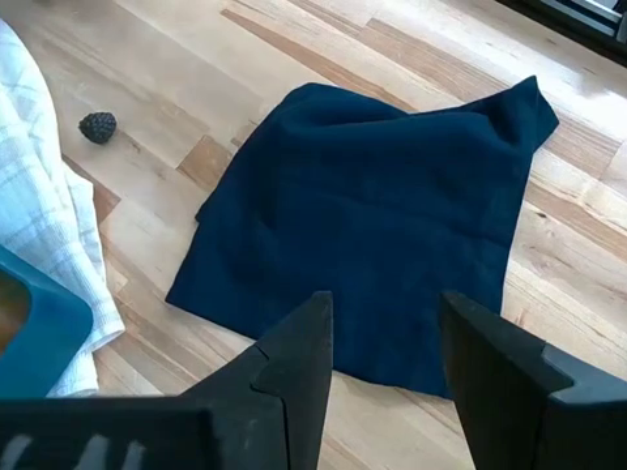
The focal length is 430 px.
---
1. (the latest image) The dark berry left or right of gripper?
Left
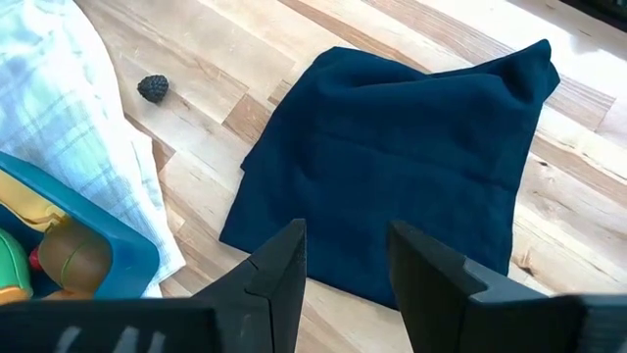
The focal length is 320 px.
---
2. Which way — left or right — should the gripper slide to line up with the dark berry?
Left
